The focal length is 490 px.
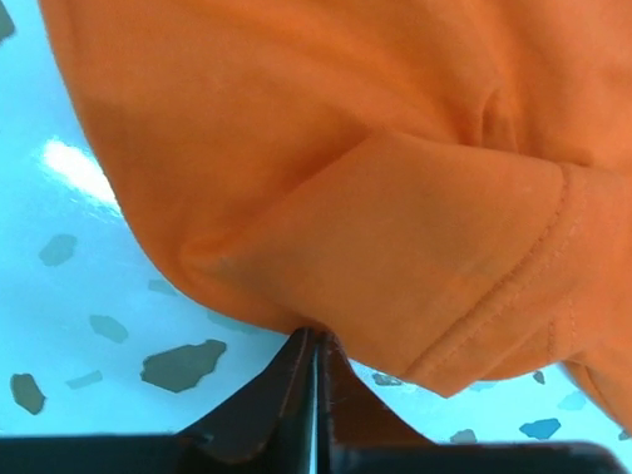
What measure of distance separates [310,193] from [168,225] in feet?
0.131

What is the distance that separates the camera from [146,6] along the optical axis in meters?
0.122

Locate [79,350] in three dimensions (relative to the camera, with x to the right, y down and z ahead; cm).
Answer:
(-6.9, 3.3, 14.4)

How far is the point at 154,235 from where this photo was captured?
137 mm

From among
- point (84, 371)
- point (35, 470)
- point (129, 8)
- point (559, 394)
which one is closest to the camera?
point (35, 470)

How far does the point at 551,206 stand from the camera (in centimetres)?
12.6

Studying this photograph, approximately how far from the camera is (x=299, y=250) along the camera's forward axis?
0.432ft

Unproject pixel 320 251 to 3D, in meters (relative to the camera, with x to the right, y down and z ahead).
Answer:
(0.001, 0.004, 0.132)

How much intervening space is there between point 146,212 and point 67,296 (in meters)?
0.034

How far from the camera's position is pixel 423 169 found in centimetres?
12.3

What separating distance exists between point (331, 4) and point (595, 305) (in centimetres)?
11.6

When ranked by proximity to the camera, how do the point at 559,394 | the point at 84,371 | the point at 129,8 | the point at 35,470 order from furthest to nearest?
1. the point at 559,394
2. the point at 84,371
3. the point at 129,8
4. the point at 35,470

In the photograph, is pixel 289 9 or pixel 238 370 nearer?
pixel 289 9

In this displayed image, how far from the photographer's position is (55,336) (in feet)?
0.468

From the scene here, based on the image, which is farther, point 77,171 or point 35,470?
point 77,171

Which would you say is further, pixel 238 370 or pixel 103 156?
pixel 238 370

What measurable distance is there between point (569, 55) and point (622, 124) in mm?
28

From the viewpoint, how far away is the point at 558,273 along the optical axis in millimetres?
133

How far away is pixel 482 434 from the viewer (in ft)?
0.546

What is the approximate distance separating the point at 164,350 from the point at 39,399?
4.0 cm

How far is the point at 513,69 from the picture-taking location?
0.437 feet

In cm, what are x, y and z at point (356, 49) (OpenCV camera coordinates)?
(1.1, -4.9, 13.0)

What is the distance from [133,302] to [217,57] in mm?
72
